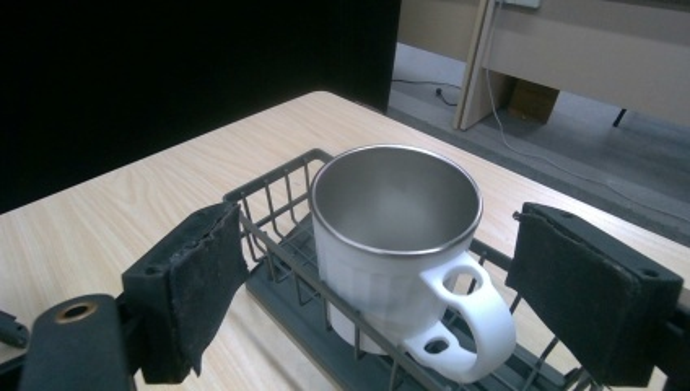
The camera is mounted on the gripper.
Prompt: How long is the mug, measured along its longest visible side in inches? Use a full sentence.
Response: The estimated length of the mug is 5.0 in.

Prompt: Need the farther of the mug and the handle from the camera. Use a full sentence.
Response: Looking at the mug and the handle, the one further back is the mug.

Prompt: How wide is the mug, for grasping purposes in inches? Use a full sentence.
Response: The estimated width of the mug is 2.7 in.

